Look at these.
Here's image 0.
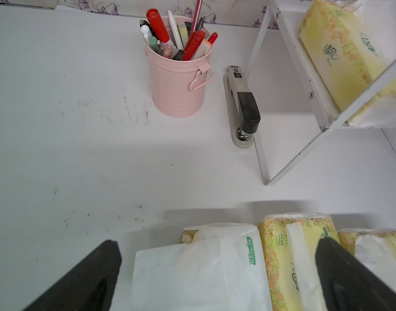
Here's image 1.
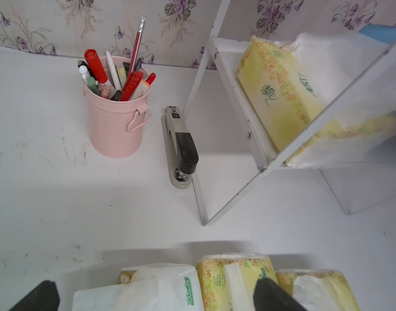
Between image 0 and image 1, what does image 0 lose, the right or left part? right
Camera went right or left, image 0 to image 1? right
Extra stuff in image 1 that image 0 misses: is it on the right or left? right
